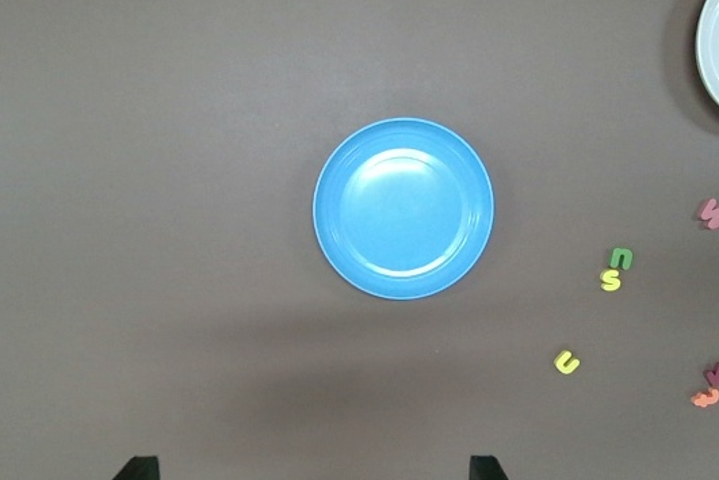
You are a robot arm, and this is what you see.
Set the gripper width for the blue plate: how wide is it in cm? Return JSON. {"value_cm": 19.8}
How far into the scene is the blue plate, counting from the camera in cm? Return JSON. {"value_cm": 59.1}
